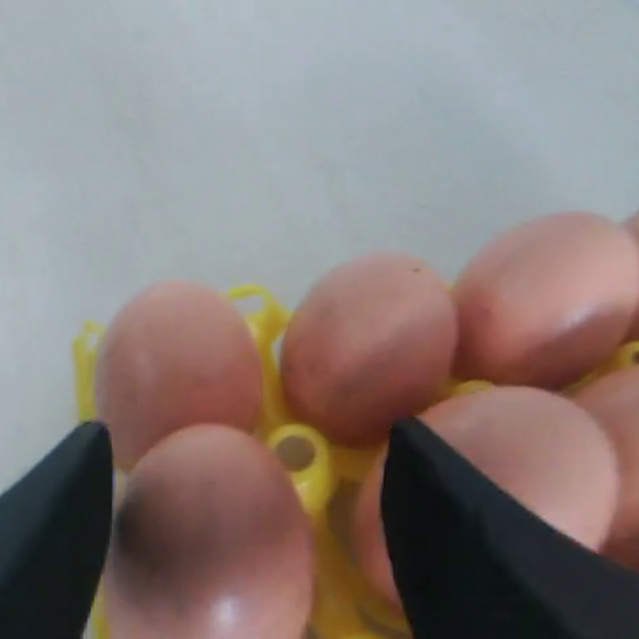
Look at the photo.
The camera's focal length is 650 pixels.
What does the arm have to do, in the gripper's frame, to bring its fingertips to the brown egg at pixel (369, 342) in cm? Right by 2.8 centimetres / up by 0.5 centimetres / forward by 4.3 centimetres.
Can you tell how far the front-row egg at pixel (638, 402) is from the camera in cm? 15.6 centimetres.
Is the gripper to the left of the front-row egg at pixel (638, 402) in the image? Answer yes or no. Yes.
